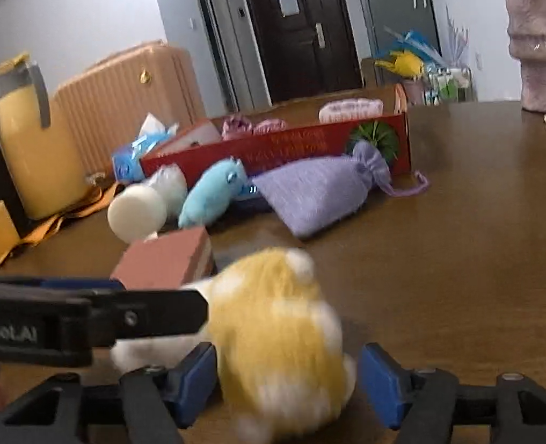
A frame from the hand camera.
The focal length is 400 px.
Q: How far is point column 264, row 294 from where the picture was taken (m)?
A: Roughly 0.157 metres.
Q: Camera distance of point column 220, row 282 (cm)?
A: Roughly 17.3 centimetres.
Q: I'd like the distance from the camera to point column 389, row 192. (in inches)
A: Roughly 14.7 inches.
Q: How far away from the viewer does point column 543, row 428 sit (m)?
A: Roughly 0.055 metres.
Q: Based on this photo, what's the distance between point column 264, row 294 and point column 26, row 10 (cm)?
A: Roughly 394.0 centimetres.
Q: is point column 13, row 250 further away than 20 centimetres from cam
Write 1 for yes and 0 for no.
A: 1
